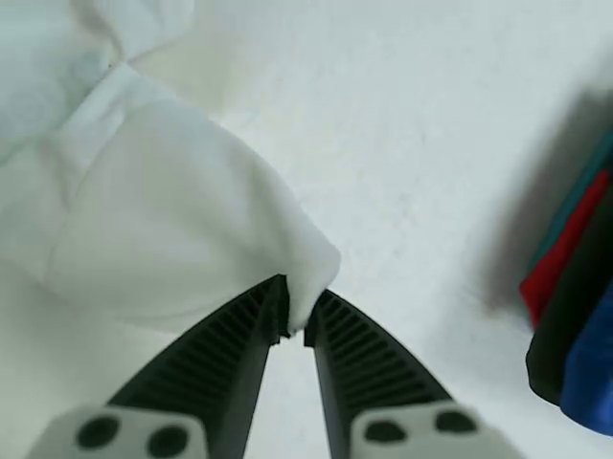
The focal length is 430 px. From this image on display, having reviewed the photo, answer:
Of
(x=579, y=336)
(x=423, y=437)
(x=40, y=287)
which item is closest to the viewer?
(x=423, y=437)

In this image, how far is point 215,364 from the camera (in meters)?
0.095

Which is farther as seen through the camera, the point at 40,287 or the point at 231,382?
the point at 40,287

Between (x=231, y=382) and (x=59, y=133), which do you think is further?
(x=59, y=133)

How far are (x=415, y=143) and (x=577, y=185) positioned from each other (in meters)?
0.088

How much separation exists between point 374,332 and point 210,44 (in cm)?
17.1

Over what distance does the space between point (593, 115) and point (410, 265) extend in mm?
122

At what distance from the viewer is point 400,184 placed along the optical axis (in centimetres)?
23.1

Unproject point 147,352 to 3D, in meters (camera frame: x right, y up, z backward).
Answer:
(-0.099, -0.071, -0.253)

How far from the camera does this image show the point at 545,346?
207 mm

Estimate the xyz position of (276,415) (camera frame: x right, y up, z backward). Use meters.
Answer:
(-0.025, -0.113, -0.263)

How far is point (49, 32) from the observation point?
20.0cm

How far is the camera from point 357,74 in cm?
21.8

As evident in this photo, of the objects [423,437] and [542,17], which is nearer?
[423,437]

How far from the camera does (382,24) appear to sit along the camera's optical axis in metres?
0.213

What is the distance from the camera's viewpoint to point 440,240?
0.239 metres

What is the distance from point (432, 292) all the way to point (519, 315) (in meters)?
0.053

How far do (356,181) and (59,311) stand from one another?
183 mm

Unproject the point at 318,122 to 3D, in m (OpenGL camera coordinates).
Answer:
(0.001, 0.056, -0.224)

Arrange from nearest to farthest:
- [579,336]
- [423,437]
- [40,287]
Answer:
[423,437] → [579,336] → [40,287]

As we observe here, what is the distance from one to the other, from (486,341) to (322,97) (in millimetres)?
168

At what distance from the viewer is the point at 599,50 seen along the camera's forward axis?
21.7 cm

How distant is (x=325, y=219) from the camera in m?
0.235
